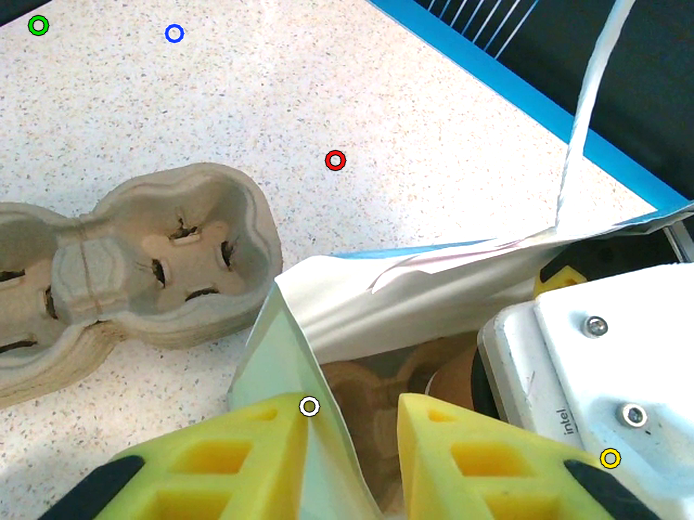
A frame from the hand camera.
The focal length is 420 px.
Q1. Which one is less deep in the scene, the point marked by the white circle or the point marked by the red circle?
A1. the point marked by the white circle

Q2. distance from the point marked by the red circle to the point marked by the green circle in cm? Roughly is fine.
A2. 30 centimeters

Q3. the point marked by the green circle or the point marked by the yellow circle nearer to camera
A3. the point marked by the yellow circle

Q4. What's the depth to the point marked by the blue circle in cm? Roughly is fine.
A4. 43 centimeters

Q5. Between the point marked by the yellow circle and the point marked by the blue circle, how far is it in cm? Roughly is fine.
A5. 49 centimeters

